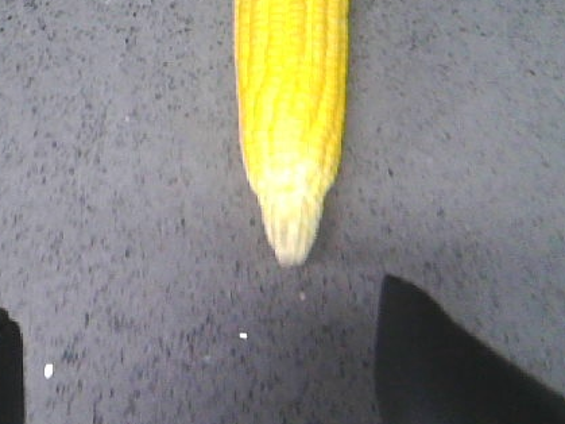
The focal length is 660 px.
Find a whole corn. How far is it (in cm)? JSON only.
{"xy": [291, 38], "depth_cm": 27.1}
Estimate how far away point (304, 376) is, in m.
0.27
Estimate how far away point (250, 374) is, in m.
0.27
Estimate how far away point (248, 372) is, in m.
0.27
